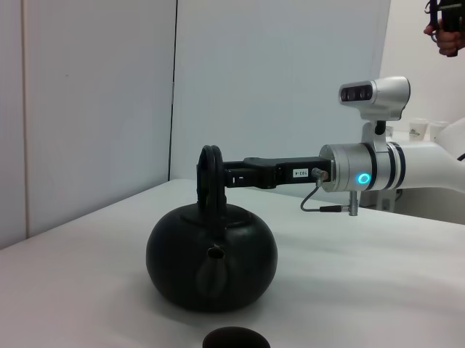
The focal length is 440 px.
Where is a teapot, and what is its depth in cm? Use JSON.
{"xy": [212, 259], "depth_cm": 39.8}
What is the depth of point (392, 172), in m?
0.485
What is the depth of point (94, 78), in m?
0.667
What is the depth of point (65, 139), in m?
0.629
